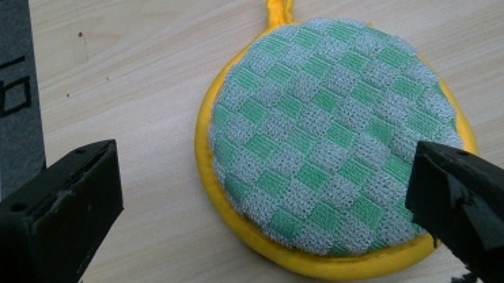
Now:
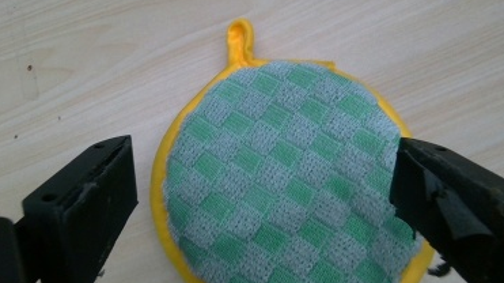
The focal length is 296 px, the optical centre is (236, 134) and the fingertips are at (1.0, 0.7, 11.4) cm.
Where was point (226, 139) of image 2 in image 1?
[269, 87]
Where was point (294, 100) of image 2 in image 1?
[334, 52]
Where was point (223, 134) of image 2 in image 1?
[267, 82]
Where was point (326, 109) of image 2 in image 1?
[366, 60]
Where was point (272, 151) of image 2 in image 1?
[313, 98]
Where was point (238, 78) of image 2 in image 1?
[280, 34]
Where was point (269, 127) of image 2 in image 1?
[310, 76]
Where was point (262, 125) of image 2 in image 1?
[304, 75]
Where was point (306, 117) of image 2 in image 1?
[346, 68]
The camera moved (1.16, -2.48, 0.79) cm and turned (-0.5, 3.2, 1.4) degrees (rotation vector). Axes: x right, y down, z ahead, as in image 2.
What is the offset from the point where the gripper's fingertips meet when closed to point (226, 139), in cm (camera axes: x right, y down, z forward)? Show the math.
Match in image 1: (269, 87)
Lens distortion: small
Without the rotation = (269, 87) rotated by (0.5, -3.2, -1.4) degrees = (251, 84)
Disparity in y = 84 - 139 = -55 px
Pixels from centre = 84 - 134 = -50 px
Depth = (focal length · move down - pixels from centre · move ahead) / disparity = (296 · (-2.48) - (-50) · 0.79) / (-55) = (-734.08 - (-39.5)) / (-55) = -694.58 / (-55) = 12.6 cm
Right of the camera = (x - centre x) · depth / focal length = (226 - 236) · 12.6 / 296 = -0.4 cm
Down from the camera = (y - centre y) · depth / focal length = (139 - 134) · 12.6 / 296 = 0.2 cm
From the fingertips = (right, down, depth) - fingertips = (-0.4, 0.2, 12.6) - (1.0, 0.7, 11.4) = (-1.4, -0.5, 1.2) cm
Between the fingers? maybe
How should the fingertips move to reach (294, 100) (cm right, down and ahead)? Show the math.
Match in image 1: (334, 52)
Lens distortion: small
Without the rotation = (334, 52) rotated by (0.5, -3.2, -1.4) degrees = (314, 48)
Disparity in y = 48 - 100 = -52 px
Pixels from centre = 48 - 134 = -86 px
Depth = (focal length · move down - pixels from centre · move ahead) / disparity = (296 · (-2.48) - (-86) · 0.79) / (-52) = (-734.08 - (-67.94)) / (-52) = -666.14 / (-52) = 12.8 cm
Right of the camera = (x - centre x) · depth / focal length = (294 - 236) · 12.8 / 296 = 2.5 cm
Down from the camera = (y - centre y) · depth / focal length = (100 - 134) · 12.8 / 296 = -1.5 cm
From the fingertips = (right, down, depth) - fingertips = (2.5, -1.5, 12.8) - (1.0, 0.7, 11.4) = (1.5, -2.2, 1.4) cm
Between the fingers? no
